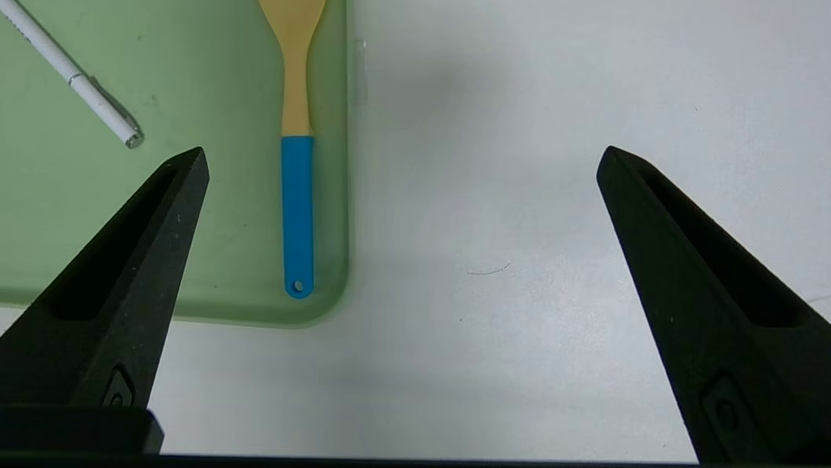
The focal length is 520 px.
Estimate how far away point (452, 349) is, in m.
0.256
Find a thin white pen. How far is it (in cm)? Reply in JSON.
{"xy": [122, 126], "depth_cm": 26.4}
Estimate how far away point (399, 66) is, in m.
0.247
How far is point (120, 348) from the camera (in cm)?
8.0
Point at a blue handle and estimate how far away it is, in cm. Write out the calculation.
Pixel: (298, 144)
Endpoints: (297, 136), (298, 298)
Span in the image = √((298 - 297)² + (298 - 136)²) = 162 px
Real span ≈ 7.8 cm
Distance from the camera = focal length · real span / span in the image = 520 · 7.8 / 162 = 25.0 cm
